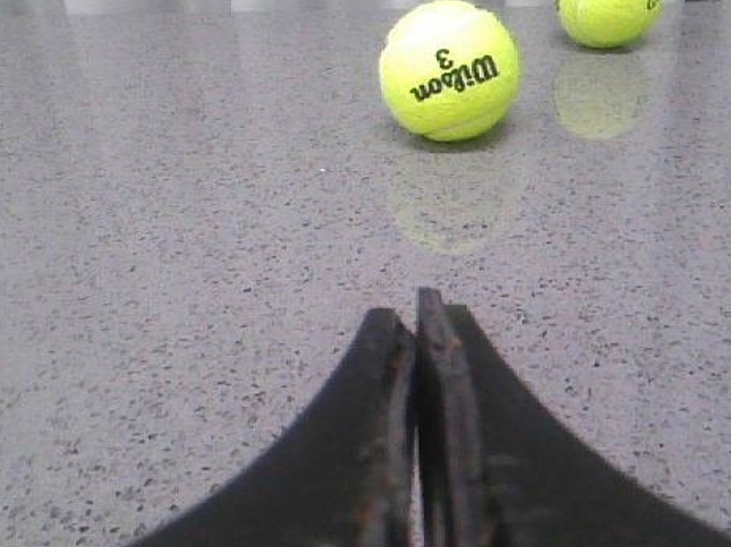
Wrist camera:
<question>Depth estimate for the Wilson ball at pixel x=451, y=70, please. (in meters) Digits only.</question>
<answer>0.356</answer>
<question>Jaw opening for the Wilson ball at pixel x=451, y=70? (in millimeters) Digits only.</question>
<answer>67</answer>
